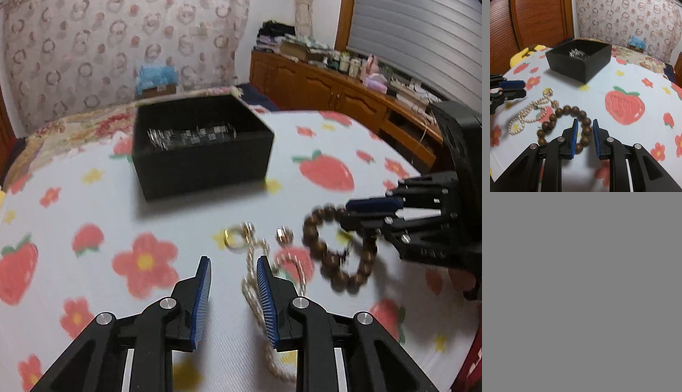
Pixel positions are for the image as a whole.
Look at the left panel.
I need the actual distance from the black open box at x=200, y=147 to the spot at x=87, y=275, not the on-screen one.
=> My estimate is 14.3 centimetres.
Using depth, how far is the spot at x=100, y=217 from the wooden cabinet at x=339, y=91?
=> roughly 153.1 centimetres
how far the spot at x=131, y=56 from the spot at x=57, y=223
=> I'd say 193.5 centimetres.
